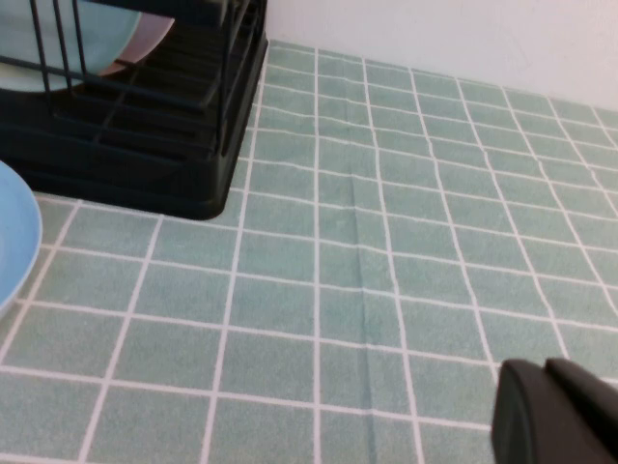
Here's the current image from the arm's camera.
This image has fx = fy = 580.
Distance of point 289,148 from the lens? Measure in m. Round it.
Seen from the camera, point 289,148 lies at a depth of 0.45 metres.
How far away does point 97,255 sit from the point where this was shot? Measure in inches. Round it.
In camera coordinates, point 97,255 has a depth of 13 inches.
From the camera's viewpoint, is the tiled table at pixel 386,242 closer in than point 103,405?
no
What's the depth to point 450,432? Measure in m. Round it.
The range from the camera to point 450,432 is 0.29 metres.
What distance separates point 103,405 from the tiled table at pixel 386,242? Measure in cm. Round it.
From point 103,405 to the tiled table at pixel 386,242 it is 20 centimetres.
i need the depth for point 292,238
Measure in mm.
The camera sees point 292,238 at a depth of 368 millimetres.
